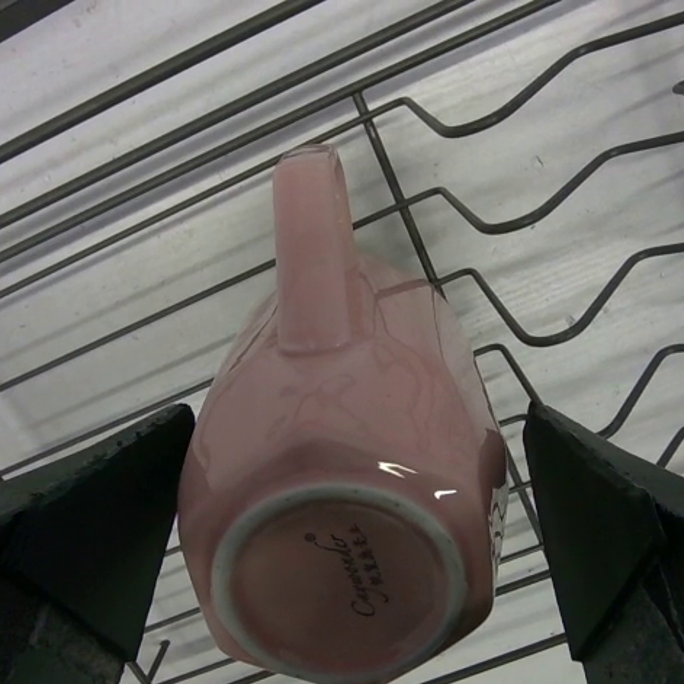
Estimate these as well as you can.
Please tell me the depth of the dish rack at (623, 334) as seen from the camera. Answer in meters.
0.237 m
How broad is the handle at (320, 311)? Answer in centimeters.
1.8 cm
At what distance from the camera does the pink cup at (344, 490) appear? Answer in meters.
0.100 m
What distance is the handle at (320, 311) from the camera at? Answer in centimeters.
12.2 cm
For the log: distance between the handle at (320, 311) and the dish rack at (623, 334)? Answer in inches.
6.4 in
